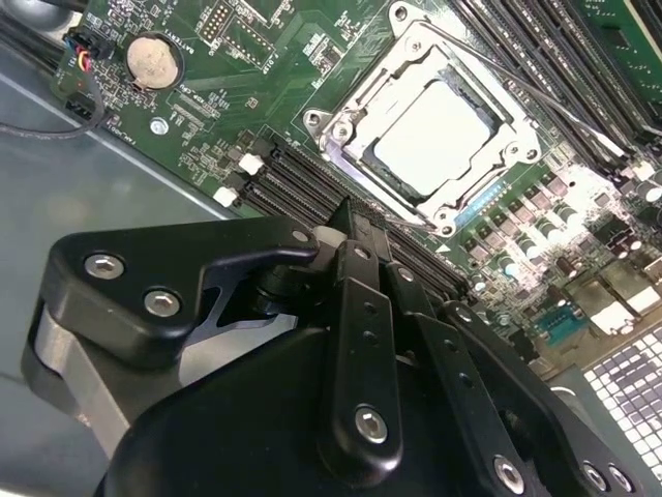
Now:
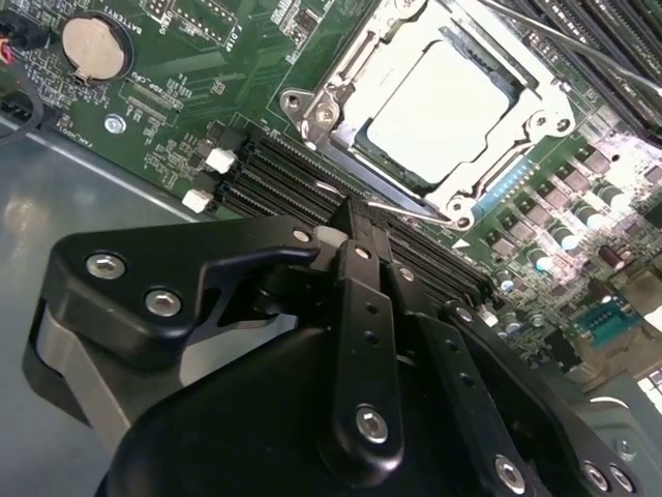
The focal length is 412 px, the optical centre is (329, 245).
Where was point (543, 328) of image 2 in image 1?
[508, 327]
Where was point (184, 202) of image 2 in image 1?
[215, 197]
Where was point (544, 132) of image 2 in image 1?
[516, 158]
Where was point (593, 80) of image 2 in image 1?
[556, 120]
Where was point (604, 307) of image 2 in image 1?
[560, 310]
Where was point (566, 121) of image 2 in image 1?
[534, 151]
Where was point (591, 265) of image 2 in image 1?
[550, 273]
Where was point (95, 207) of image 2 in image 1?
[130, 196]
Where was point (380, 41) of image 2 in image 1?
[390, 77]
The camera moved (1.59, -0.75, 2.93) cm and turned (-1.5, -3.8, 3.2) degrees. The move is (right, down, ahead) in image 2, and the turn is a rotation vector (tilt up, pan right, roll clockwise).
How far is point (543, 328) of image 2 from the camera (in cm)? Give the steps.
Same point in image 1: (508, 327)
Lens distortion: small
Without the rotation = (508, 327) rotated by (1.5, 3.8, -3.2) degrees = (545, 307)
Shift in y = 307 - 328 = -21 px
Pixels from centre = 307 - 245 = 62 px
Depth = (focal length × move down - pixels from centre × move ahead) / shift = (412 × (-0.75) - 62 × 2.93) / (-21) = (-309 - 181.66) / (-21) = -490.66 / (-21) = 23.4 cm
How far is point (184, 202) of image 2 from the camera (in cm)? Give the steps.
Same point in image 1: (215, 197)
Lens distortion: small
Without the rotation = (215, 197) rotated by (1.5, 3.8, -3.2) degrees = (241, 193)
Shift in x = 241 - 184 = 57 px
Pixels from centre = 241 - 329 = -88 px
Depth = (focal length × move right - pixels from centre × move ahead) / shift = (412 × 1.59 - (-88) × 2.93) / 57 = (655.08 - (-257.84)) / 57 = 912.92 / 57 = 16.0 cm
